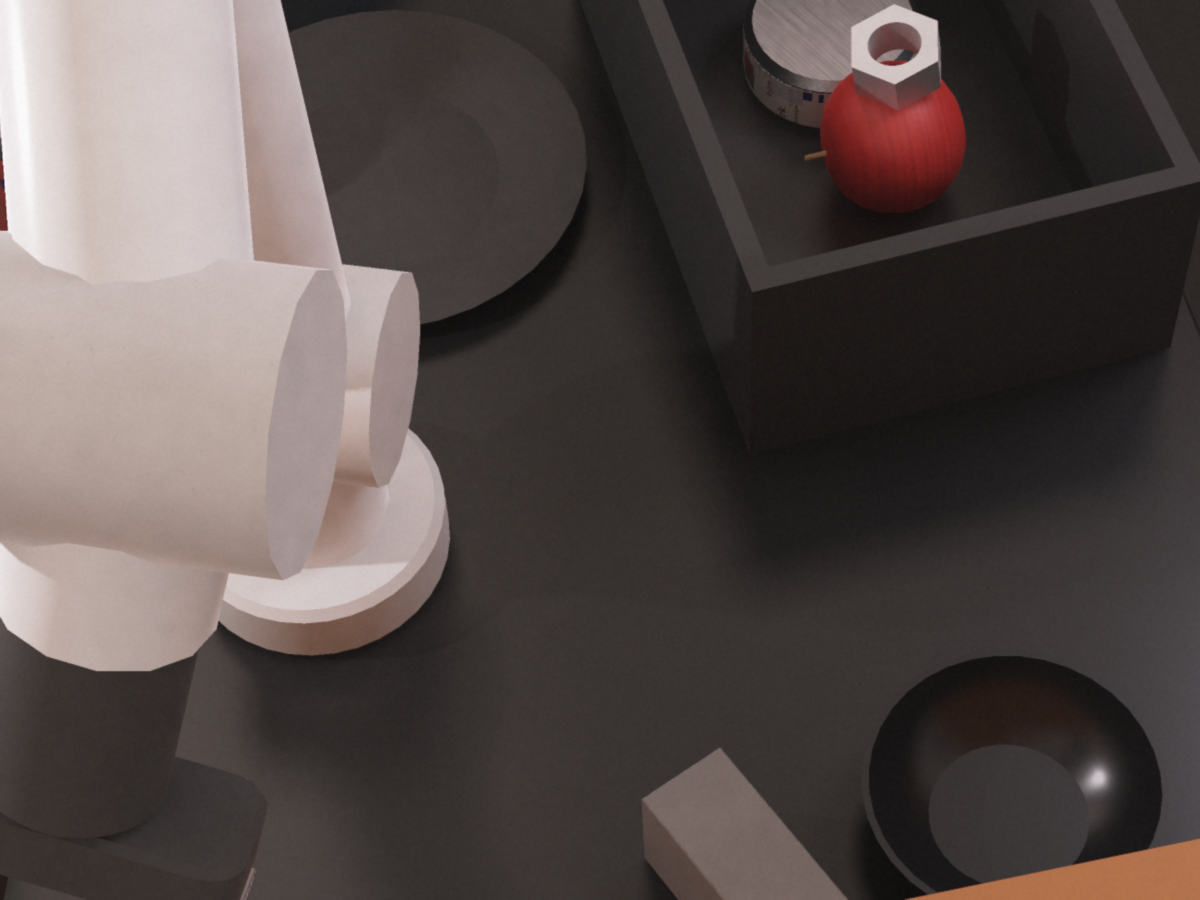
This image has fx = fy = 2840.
Prompt: Does the nut at (x=891, y=37) sit beyond the 6.3 feet mark from the camera?
Response: No

Prompt: What's the camera's distance to the point at (x=502, y=94)? Answer in feet. Leave out the unit.
Response: 4.5

Prompt: How far back from the lens is the point at (x=762, y=57)? Answer in feet. Leave out the unit.
Response: 4.4

Prompt: I need the actual distance from the point at (x=502, y=94) to the nut at (x=891, y=37), not the on-screen one. Answer in feet. Leave out the unit.
Response: 0.7

Prompt: Compared with the point at (x=331, y=164), is the point at (x=266, y=36) closer to the camera?
Response: Yes

Prompt: Estimate how far from the lens the point at (x=1192, y=53) is. Answer in feet. Leave out the unit.
Response: 7.4

Prompt: Could you tell me how far apart the point at (x=1192, y=53) and the point at (x=331, y=164) really are? Answer in feet. Leave out the unit.
Response: 3.6

